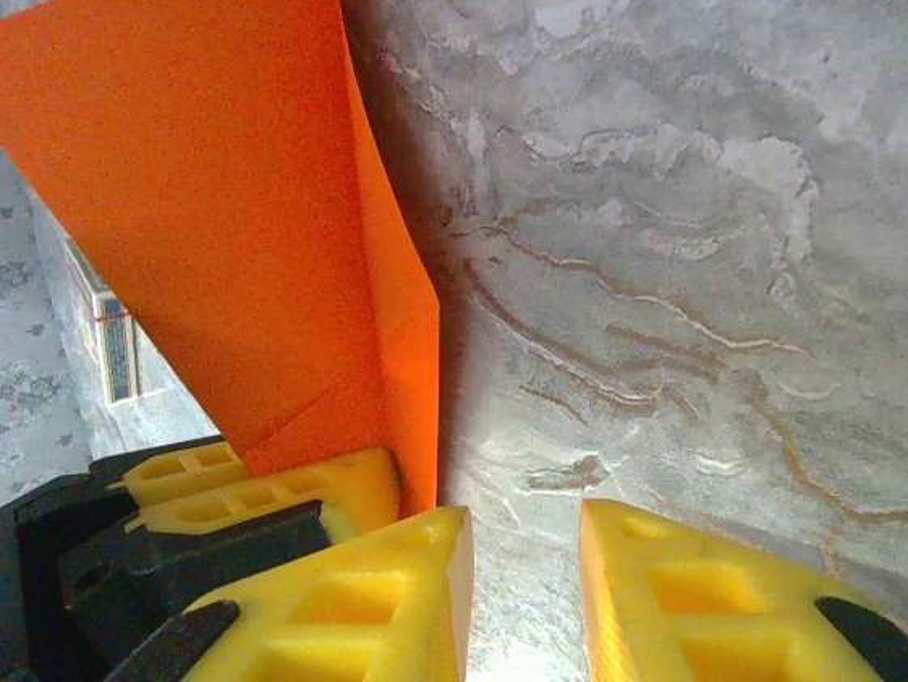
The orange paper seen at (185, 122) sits 5 in from the camera.
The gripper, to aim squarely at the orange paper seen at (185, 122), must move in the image up.
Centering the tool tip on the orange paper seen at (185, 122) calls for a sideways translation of 3 in left.
